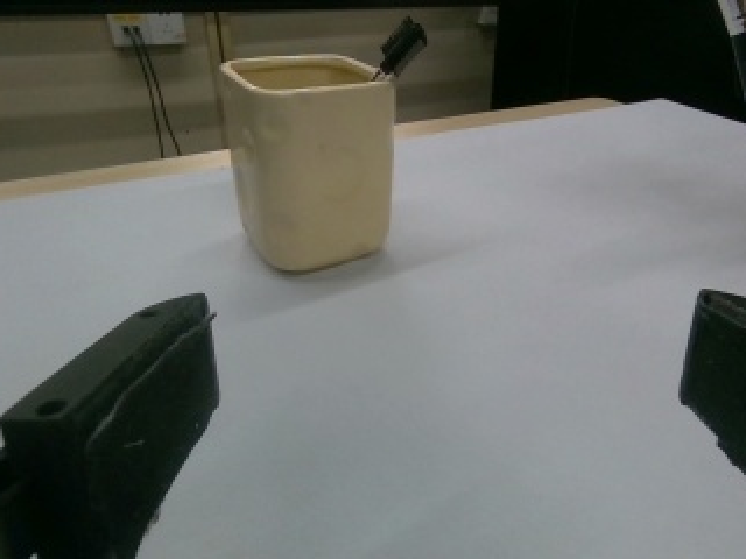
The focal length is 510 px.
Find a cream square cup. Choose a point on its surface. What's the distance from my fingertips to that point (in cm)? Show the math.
Where the fingertips would meet: pixel (445, 308), depth ~ 11.2 cm
Cream square cup: pixel (306, 108), depth ~ 24.8 cm
Forward = object depth - fingertip depth = 24.8 - 11.2 = 13.6 cm
Right of the fingertips ~ -5.5 cm
Down from the fingertips ~ -9.0 cm
Straight-line distance = sqrt(forward**2 + right**2 + down**2) = sqrt(13.6**2 + (-5.5)**2 + (-9.0)**2) = 17.2 cm
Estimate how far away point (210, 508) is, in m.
0.18
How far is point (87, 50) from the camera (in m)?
1.20
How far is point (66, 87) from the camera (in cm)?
121.1
